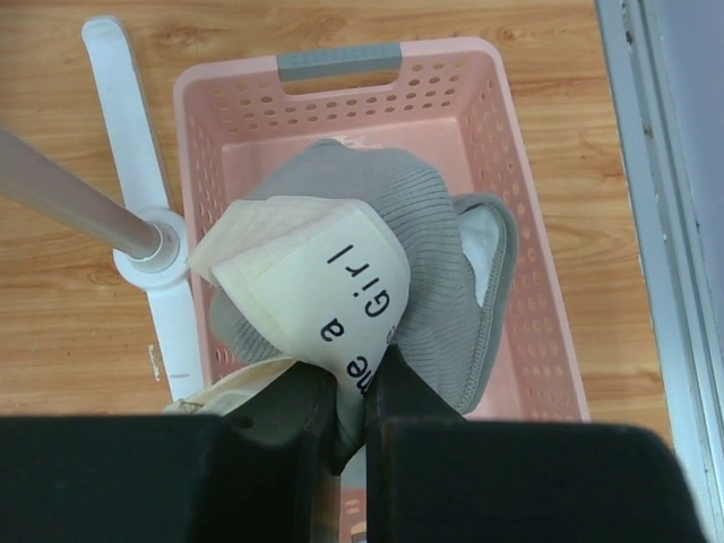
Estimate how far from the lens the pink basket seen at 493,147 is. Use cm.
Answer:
Somewhere near 33.4 cm.
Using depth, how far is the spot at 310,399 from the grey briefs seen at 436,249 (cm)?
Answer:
Approximately 5.9 cm.
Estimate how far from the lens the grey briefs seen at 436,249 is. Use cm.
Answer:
12.9 cm or so.
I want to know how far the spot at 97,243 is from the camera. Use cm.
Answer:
Approximately 36.2 cm.
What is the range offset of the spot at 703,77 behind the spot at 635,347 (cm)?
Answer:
5.7 cm farther.
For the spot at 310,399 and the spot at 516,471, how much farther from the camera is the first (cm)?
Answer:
The spot at 310,399 is 5.5 cm farther back.
